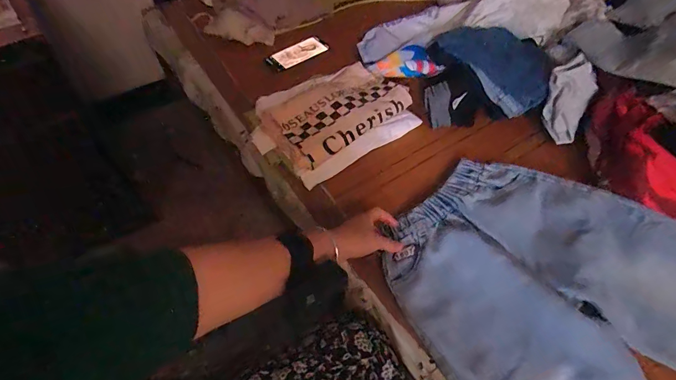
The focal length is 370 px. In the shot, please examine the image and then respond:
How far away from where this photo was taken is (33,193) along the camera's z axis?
33.71 inches

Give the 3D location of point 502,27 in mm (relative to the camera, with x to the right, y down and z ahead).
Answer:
(363, -358, 822)

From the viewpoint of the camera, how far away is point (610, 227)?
0.575 metres

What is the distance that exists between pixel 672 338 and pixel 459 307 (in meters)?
0.276

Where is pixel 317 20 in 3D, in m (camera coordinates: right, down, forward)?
(-0.058, -0.485, 1.062)

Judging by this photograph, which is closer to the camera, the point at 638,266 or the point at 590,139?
the point at 638,266

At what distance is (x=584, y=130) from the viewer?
692 mm

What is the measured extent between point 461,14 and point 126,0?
37.69 inches

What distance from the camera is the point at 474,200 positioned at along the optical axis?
0.628 m

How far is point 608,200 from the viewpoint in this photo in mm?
598

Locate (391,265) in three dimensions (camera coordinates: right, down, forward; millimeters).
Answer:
(81, 114, 565)

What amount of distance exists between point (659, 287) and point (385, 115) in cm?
51.0

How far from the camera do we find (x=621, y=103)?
654mm

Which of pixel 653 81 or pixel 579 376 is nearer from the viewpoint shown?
pixel 579 376

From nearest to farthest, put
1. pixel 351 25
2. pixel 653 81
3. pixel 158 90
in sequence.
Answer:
pixel 653 81
pixel 158 90
pixel 351 25

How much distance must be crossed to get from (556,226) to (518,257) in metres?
0.089

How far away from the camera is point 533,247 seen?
0.573 meters

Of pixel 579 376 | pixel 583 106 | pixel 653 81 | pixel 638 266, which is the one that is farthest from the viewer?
pixel 583 106

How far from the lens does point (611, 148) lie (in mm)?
638

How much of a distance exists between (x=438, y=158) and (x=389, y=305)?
0.335 meters

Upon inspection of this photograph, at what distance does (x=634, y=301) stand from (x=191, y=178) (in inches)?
36.35

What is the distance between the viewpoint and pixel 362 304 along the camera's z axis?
0.590 metres
